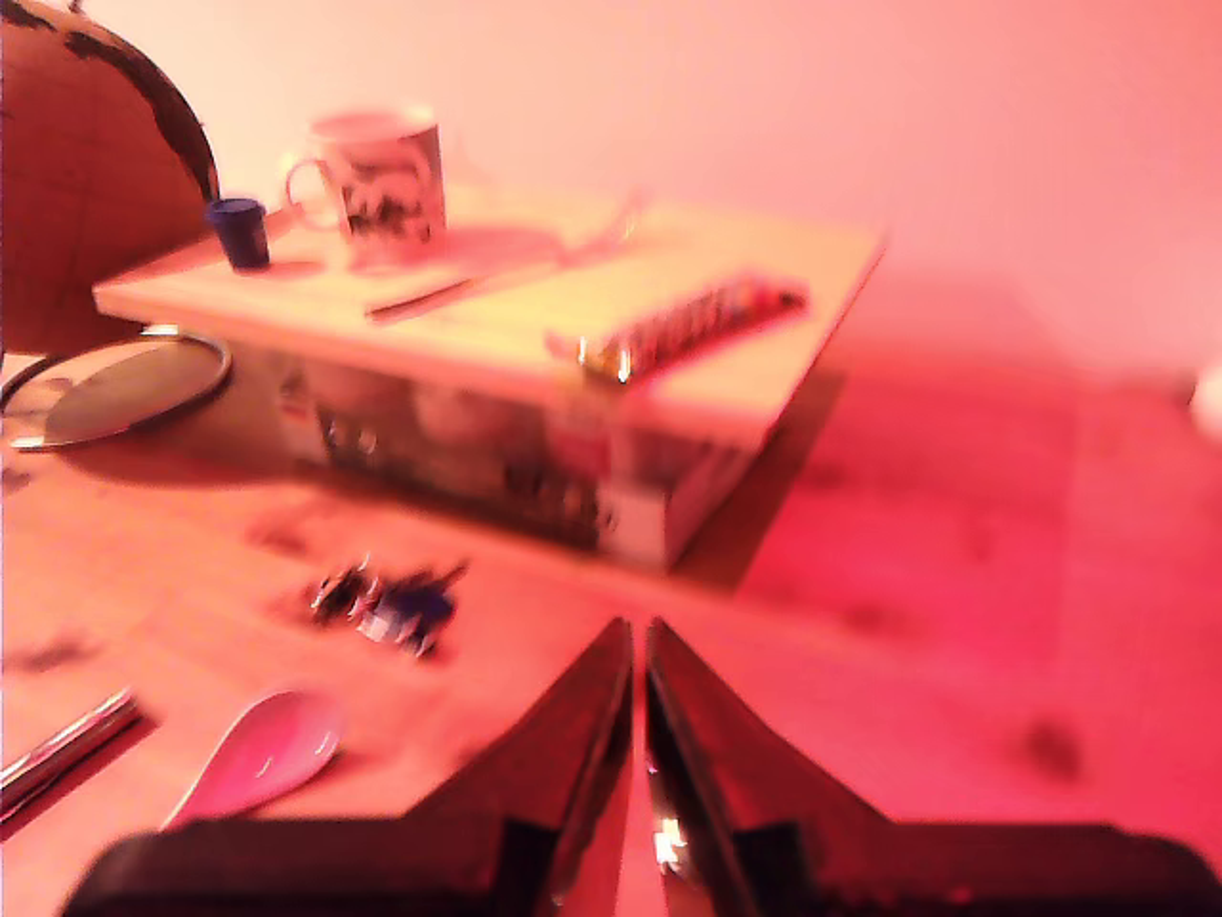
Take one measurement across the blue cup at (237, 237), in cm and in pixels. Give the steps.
Actual size ~ 4.3 cm
Endpoints: (234, 200), (240, 268)
Size in the image = sqrt((240 - 234)**2 + (268 - 200)**2) = 68 px
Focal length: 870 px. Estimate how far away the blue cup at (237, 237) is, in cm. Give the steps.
Distance = focal length * actual size / size in the image = 870 * 4.3 / 68 = 55.0 cm
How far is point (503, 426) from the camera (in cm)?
52.8
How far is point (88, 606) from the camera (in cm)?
52.0
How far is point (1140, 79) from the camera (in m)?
0.599
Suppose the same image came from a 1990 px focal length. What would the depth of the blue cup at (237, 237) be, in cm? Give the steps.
Distance = focal length * actual size / size in the image = 1990 * 4.3 / 68 = 125.8 cm
